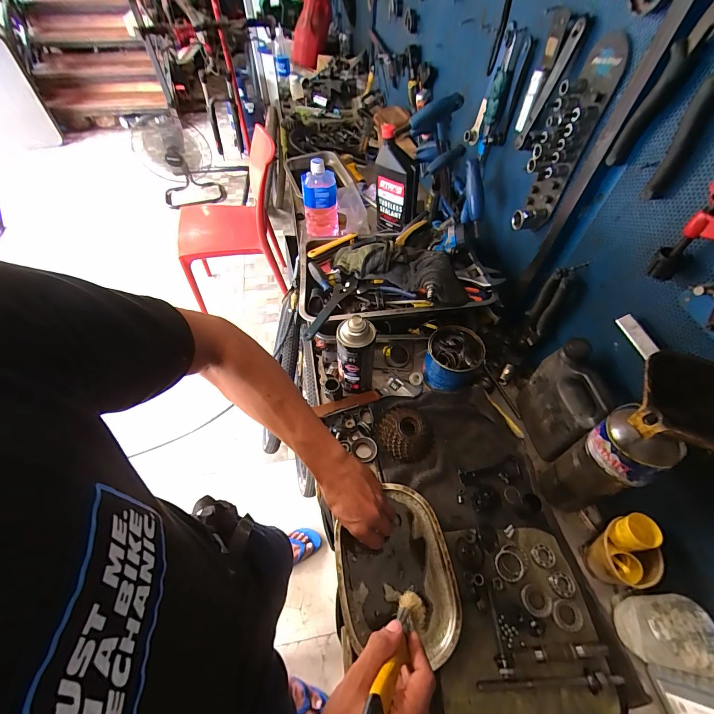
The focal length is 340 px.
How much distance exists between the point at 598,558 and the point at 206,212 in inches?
81.57

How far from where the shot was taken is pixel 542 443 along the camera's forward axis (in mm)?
583

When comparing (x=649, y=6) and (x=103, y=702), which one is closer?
(x=103, y=702)

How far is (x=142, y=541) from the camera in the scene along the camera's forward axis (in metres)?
0.24

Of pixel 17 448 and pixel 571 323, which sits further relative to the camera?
pixel 571 323

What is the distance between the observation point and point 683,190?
1.225 feet

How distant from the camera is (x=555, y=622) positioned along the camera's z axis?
1.483 feet

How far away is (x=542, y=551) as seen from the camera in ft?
1.66

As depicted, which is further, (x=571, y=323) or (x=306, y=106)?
(x=306, y=106)

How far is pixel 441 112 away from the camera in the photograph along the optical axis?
2.098 feet

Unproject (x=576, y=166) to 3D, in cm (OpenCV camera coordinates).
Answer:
(32.5, -28.2, 50.5)

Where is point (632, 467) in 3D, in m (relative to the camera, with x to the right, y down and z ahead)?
(0.302, 0.121, 0.373)

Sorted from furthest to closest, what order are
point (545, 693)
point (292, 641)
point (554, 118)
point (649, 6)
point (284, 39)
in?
point (284, 39), point (292, 641), point (554, 118), point (545, 693), point (649, 6)

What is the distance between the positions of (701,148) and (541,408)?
36.6 cm

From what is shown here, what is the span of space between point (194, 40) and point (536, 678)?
7.448 feet

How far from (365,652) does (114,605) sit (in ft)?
0.79

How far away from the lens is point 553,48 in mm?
501

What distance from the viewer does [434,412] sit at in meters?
0.64

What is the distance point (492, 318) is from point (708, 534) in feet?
1.52

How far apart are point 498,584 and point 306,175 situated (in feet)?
2.85

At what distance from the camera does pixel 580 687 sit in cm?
41.7

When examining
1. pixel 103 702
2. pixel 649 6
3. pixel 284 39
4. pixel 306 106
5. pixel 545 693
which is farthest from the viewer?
pixel 284 39

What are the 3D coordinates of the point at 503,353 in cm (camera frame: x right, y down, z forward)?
(29.7, -0.7, 69.1)
